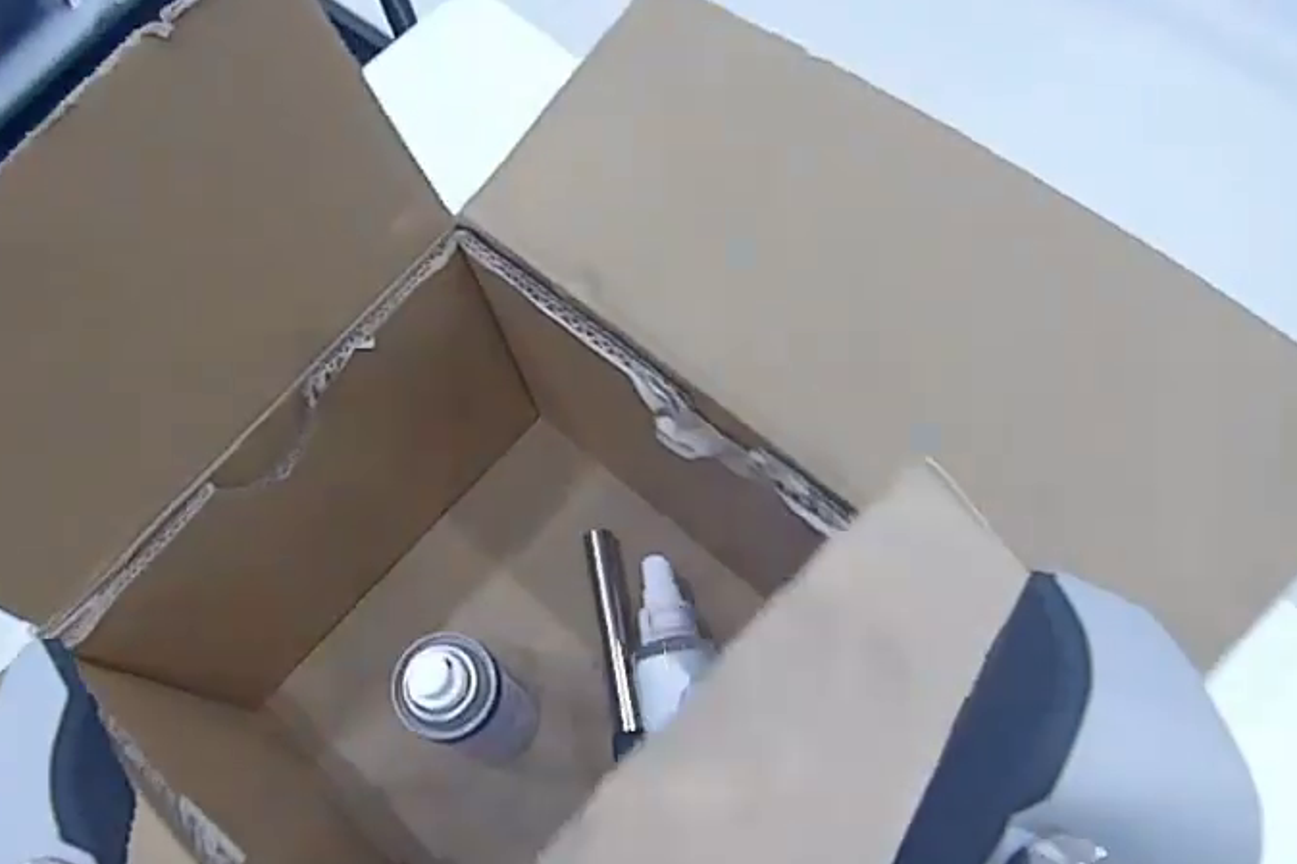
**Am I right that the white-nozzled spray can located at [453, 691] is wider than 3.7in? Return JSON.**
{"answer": false}

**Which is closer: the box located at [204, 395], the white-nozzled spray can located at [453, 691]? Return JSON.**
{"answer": "box"}

